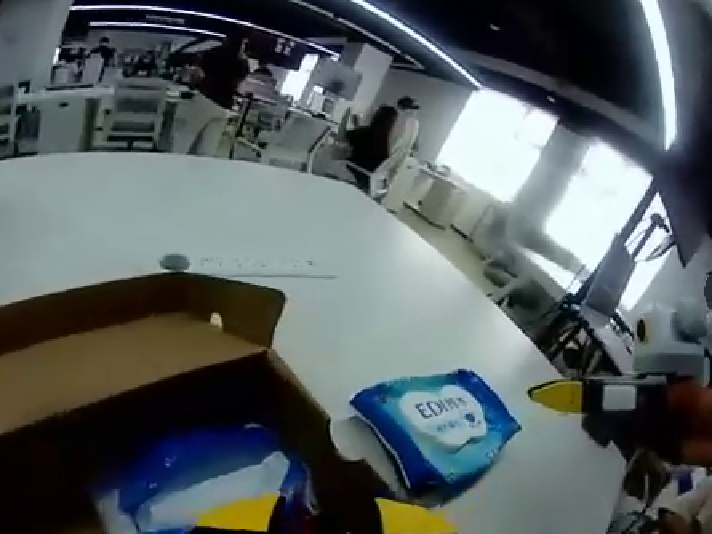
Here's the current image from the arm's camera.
The distance from the camera to the open cardboard box near (40,408) is 0.10 metres.
The surface at (188,120) sits 2.21 metres from the camera.
Seen from the camera, the surface at (580,243) lies at a depth of 3.44 metres.
